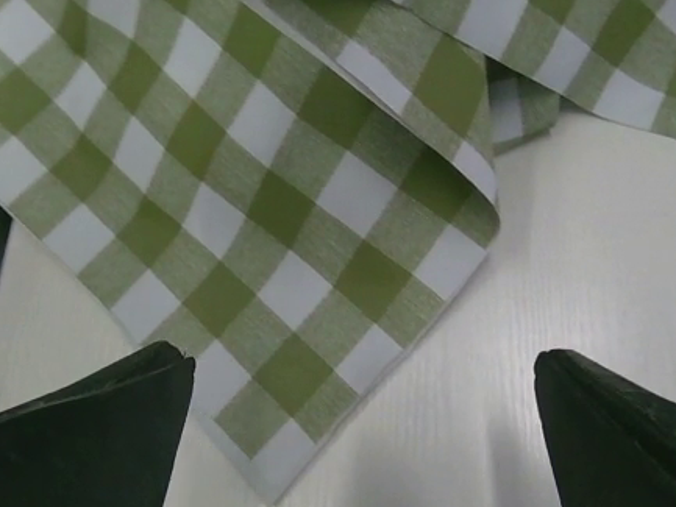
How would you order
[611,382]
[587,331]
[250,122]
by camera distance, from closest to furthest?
[611,382] → [587,331] → [250,122]

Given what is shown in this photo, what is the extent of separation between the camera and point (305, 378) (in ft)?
0.773

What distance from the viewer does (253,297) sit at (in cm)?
25.1

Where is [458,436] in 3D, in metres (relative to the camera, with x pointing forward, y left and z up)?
(0.216, -0.043, -0.066)

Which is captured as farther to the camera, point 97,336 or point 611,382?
point 97,336

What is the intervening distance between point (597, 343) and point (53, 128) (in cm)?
25.2

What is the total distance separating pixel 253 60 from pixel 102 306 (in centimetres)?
12.5

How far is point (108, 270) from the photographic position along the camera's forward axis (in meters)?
0.274

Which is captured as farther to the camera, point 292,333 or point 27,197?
point 27,197

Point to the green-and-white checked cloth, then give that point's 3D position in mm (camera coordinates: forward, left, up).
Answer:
(266, 194), at (247, 28, 23)

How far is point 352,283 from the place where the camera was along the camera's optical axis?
239 millimetres

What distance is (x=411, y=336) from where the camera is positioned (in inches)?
8.99

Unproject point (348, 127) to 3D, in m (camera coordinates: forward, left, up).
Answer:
(0.227, -0.004, 0.045)

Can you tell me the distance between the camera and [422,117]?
7.40 inches

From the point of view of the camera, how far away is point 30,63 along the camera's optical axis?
0.276 meters

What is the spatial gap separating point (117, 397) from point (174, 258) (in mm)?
163

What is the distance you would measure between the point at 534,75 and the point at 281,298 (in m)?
0.128

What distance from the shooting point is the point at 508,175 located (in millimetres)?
251
